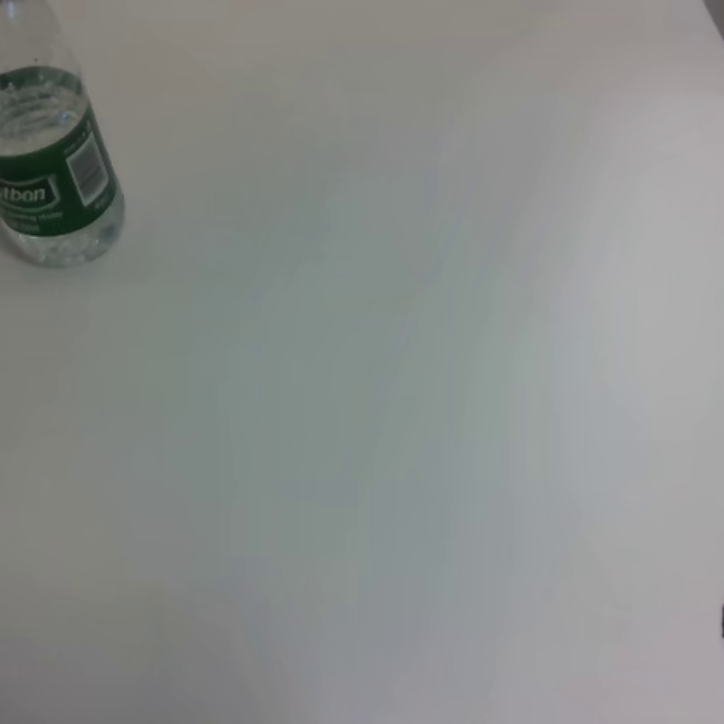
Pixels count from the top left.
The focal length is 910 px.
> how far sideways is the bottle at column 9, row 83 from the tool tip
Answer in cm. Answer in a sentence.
The lateral shift required before the jaws line up with the bottle at column 9, row 83 is 13.6 centimetres to the left.
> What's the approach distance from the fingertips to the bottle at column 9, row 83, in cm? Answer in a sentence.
Moving straight along its axis, the tool tip reaches the level of the bottle at column 9, row 83 after 30.2 centimetres.
